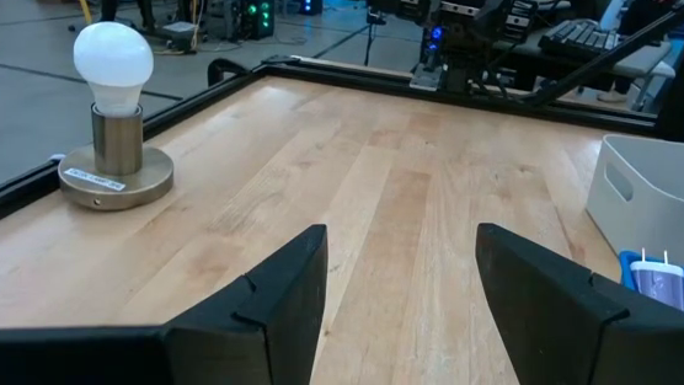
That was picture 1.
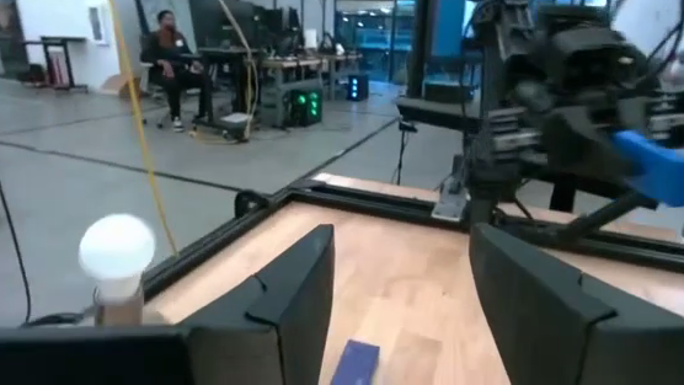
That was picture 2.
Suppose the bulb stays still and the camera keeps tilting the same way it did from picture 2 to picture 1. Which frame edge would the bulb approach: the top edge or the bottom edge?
the top edge
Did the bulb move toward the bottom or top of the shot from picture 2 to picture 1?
top
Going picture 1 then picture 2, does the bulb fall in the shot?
yes
